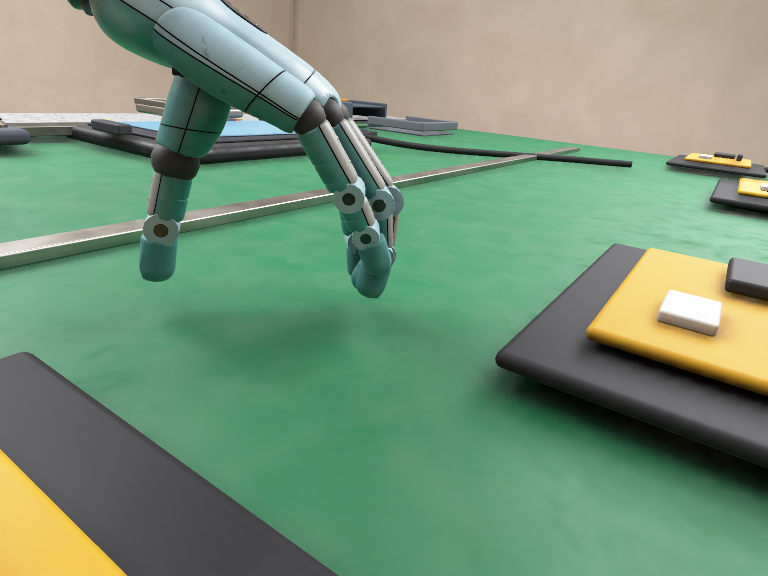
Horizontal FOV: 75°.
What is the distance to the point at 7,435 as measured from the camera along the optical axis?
0.179 meters

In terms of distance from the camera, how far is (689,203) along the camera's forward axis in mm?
871

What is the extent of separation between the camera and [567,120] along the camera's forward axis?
3.147 m

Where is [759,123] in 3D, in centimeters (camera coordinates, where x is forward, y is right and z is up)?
(262.3, 195.7, 85.7)

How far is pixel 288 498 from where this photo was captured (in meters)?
0.191

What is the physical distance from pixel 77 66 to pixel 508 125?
2.659 metres

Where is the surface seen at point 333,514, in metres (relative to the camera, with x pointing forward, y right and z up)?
(0.186, -0.019, -0.084)

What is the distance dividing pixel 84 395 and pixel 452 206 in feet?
1.833

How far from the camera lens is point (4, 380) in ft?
0.686

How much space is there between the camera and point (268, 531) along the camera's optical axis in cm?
15.1

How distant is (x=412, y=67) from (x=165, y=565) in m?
3.893

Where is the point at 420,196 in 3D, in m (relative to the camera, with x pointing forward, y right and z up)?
(0.742, 0.054, 0.135)

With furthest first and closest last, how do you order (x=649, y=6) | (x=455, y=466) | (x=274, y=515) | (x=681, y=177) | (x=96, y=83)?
(x=96, y=83) > (x=649, y=6) > (x=681, y=177) > (x=455, y=466) > (x=274, y=515)

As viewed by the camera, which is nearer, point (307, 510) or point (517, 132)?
point (307, 510)

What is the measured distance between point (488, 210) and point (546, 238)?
131 millimetres

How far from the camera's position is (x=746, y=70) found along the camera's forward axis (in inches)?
102.20

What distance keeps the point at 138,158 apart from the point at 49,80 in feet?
8.675

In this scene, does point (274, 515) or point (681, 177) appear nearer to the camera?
point (274, 515)

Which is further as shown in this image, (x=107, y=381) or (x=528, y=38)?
(x=528, y=38)

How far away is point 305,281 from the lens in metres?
0.396

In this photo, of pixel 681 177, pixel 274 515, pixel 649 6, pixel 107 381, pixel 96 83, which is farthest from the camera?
pixel 96 83

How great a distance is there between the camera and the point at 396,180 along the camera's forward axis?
78.2cm
